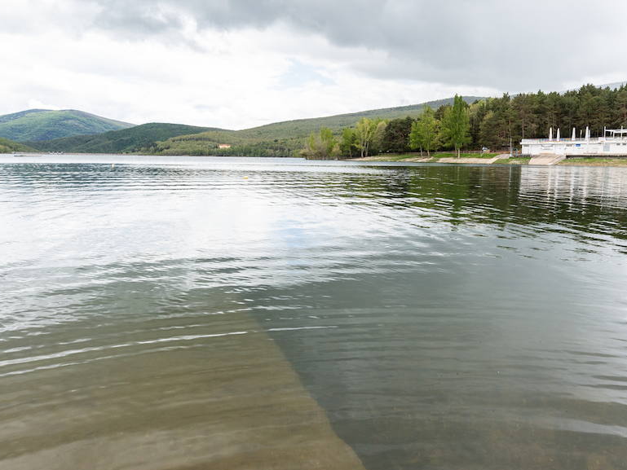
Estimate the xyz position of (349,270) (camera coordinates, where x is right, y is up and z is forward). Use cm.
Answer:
(138, -122, 1663)

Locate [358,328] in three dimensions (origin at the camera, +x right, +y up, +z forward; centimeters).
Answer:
(112, -218, 1106)

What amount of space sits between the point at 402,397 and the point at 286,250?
12900 mm

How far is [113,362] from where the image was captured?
980 cm

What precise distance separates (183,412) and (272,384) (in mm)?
1487

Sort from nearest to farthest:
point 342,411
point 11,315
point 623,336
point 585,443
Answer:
point 585,443, point 342,411, point 623,336, point 11,315

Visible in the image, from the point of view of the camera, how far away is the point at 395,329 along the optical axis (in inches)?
429

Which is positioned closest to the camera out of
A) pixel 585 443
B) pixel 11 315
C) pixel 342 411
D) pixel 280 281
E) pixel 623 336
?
pixel 585 443

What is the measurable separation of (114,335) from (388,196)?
35083mm

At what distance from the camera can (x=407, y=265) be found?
56.3 ft

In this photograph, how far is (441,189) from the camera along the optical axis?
52287mm

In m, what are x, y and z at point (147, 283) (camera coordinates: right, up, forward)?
(-4.91, -1.44, 15.26)

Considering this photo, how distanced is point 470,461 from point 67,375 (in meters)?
7.15

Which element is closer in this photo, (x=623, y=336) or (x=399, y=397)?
(x=399, y=397)

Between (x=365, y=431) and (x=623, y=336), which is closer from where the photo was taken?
(x=365, y=431)

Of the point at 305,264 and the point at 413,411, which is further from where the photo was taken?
the point at 305,264

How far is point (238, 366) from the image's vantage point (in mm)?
9306

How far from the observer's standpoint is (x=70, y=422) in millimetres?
7731

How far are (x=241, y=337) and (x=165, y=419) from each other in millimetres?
3254

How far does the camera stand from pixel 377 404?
25.2ft

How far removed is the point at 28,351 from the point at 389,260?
11552 mm

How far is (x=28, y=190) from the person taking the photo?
49235 millimetres

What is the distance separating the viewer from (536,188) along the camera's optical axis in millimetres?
52220
